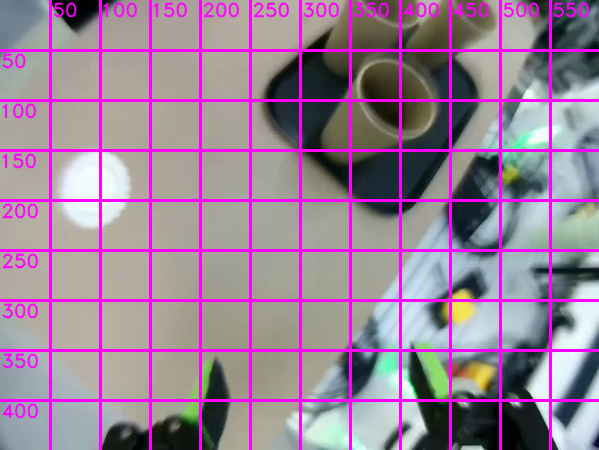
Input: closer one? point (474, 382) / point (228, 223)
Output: point (228, 223)
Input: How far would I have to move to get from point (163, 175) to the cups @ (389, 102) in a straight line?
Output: roughly 28.9 cm
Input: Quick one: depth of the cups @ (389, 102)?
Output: roughly 37.3 cm
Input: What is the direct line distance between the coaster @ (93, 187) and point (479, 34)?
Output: roughly 54.0 cm
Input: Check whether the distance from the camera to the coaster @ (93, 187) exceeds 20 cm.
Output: yes
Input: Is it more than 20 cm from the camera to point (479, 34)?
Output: yes
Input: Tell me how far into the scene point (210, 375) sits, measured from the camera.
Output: roughly 11.0 cm
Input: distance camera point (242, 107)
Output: roughly 42.6 cm
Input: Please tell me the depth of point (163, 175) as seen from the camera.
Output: roughly 40.0 cm
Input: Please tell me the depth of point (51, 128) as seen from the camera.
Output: roughly 36.4 cm
